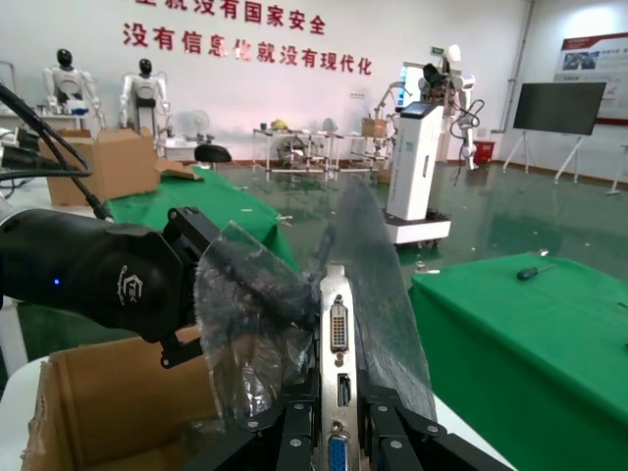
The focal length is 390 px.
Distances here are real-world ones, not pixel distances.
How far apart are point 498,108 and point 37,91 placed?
320.32 inches

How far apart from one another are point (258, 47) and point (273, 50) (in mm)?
242

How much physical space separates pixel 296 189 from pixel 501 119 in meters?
5.497

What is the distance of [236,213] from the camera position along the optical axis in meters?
1.487

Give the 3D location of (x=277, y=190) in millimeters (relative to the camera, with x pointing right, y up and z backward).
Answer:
(-517, 626, -5132)

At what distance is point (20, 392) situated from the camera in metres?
0.564

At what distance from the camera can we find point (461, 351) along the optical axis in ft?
3.005

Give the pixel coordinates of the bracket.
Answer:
(331, 379)

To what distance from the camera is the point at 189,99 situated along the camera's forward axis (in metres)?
5.757

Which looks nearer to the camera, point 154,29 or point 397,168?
point 397,168

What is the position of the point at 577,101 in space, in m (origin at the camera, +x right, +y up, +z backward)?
(4.364, 2.277, -6.346)

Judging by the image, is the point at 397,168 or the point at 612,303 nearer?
the point at 612,303

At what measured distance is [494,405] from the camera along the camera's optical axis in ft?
2.767

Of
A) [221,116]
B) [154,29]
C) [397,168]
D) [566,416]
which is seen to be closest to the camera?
[566,416]

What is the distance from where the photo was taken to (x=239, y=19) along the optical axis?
5706 mm

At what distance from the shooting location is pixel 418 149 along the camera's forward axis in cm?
297.0

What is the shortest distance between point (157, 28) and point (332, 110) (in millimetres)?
2986

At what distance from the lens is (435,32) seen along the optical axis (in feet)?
23.474
